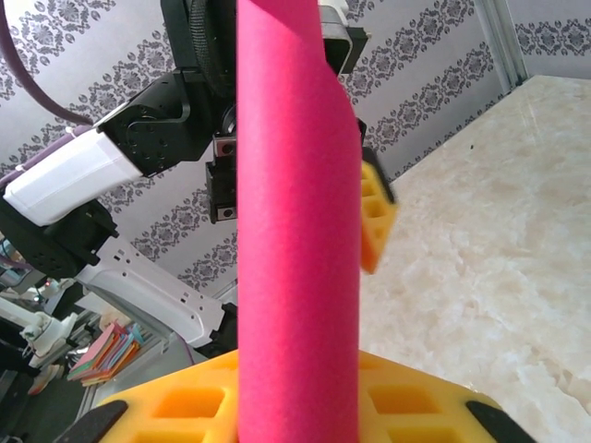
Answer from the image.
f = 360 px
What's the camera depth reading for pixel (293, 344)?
Roughly 0.051 m
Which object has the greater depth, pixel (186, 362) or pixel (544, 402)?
Pixel (186, 362)
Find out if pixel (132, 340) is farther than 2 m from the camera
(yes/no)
No
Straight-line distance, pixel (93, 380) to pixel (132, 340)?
Roughly 0.132 m
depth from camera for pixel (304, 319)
Roughly 0.051 m
